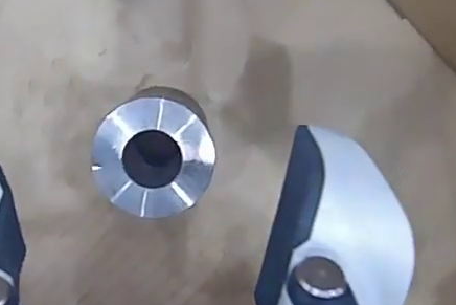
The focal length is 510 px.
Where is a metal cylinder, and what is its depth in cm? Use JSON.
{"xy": [152, 158], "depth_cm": 16.5}
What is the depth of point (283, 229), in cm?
9.9
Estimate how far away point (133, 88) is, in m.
0.202
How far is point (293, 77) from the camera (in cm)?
19.8
